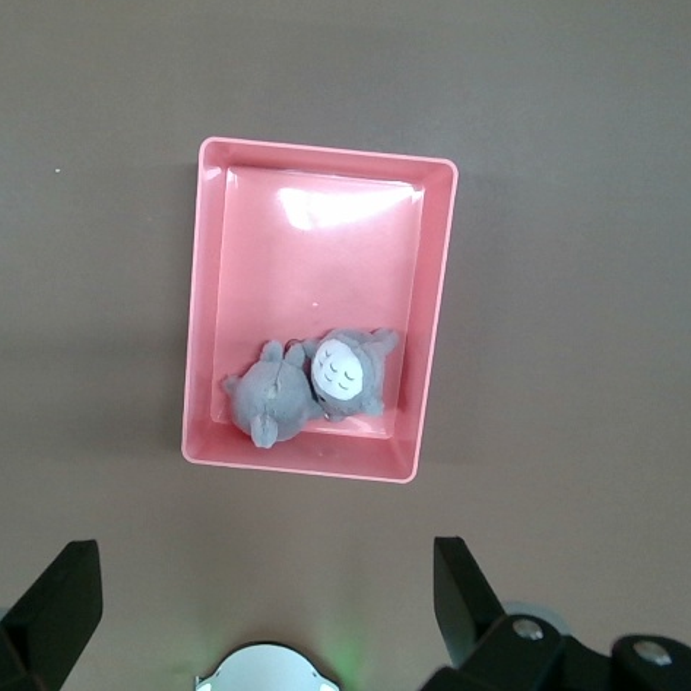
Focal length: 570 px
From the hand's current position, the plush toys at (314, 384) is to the right.
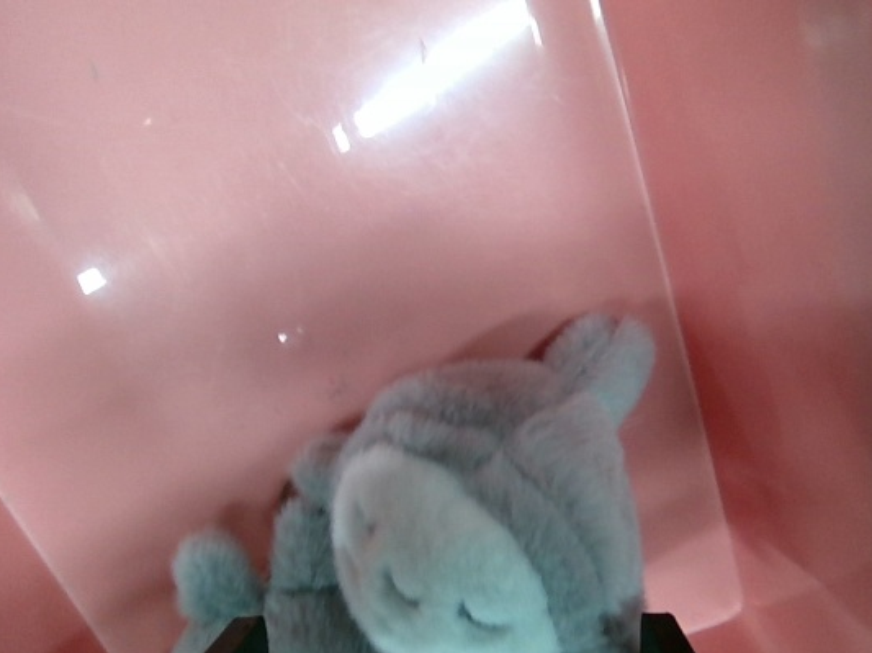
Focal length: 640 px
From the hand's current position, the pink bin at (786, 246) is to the right.
